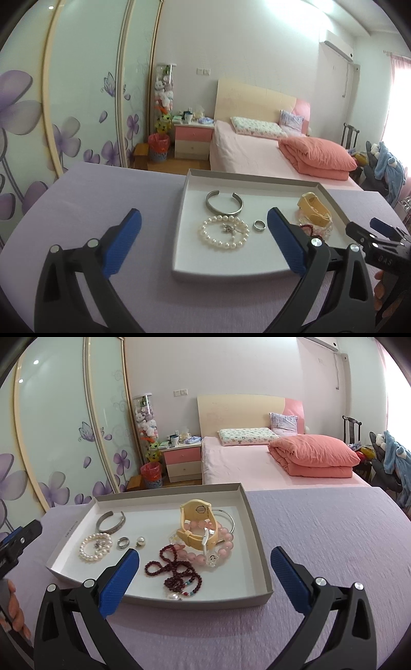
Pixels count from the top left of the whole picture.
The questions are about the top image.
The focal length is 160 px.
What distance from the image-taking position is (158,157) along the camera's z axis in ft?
5.918

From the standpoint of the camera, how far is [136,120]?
158.8 cm

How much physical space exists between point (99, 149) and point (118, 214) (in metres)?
1.000

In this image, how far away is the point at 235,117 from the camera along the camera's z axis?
193.1 cm

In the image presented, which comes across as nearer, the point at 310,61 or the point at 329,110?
the point at 310,61

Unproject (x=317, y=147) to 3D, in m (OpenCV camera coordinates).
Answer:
(0.923, -0.165, 1.045)

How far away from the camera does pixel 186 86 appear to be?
1.869 meters

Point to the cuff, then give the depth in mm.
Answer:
(224, 205), 276 mm

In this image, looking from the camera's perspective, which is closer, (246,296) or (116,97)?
(246,296)

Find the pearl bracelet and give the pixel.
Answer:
[224,236]

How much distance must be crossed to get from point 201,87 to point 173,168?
111.1 centimetres

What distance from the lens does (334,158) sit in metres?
0.985

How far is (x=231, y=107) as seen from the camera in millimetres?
1953

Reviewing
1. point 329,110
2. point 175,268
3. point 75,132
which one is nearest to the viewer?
point 175,268

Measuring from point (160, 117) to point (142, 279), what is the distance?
196.5cm

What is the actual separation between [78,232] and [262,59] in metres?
2.404

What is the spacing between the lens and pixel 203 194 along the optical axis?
29.6 centimetres

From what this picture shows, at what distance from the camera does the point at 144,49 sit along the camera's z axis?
4.386 feet

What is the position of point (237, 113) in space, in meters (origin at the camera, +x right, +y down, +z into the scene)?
(0.442, -0.710, 1.994)
